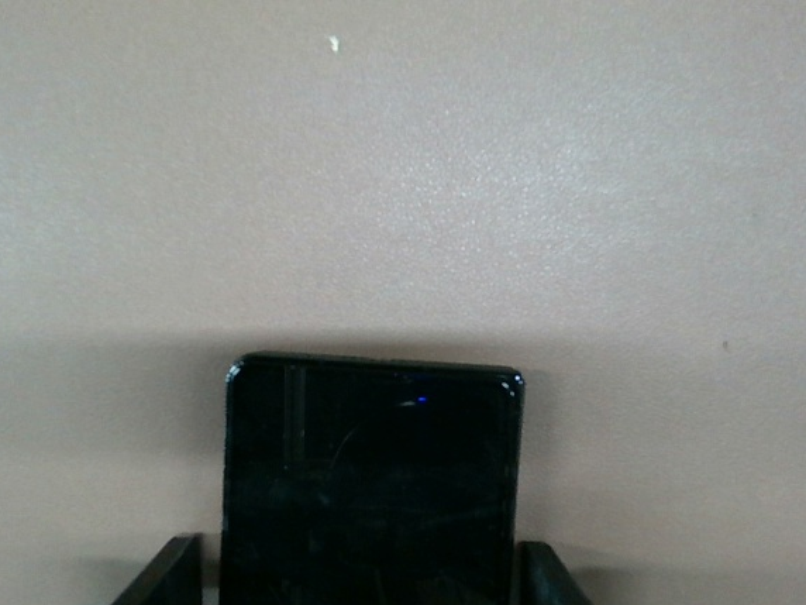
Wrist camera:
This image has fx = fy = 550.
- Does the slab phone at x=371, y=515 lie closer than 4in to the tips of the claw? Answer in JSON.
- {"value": true}
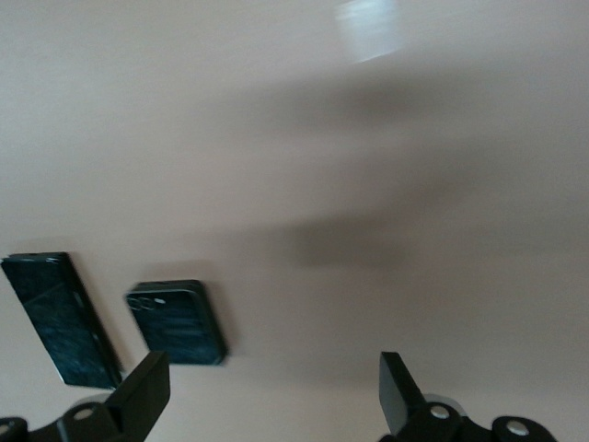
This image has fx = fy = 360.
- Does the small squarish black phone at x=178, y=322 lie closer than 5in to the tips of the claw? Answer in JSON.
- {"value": false}
